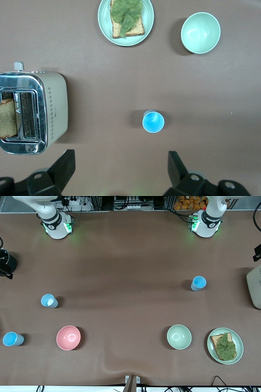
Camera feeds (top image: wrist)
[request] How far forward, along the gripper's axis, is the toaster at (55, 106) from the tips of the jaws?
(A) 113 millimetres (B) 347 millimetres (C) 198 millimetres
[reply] (B) 347 millimetres
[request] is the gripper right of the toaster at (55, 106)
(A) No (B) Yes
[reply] (B) Yes
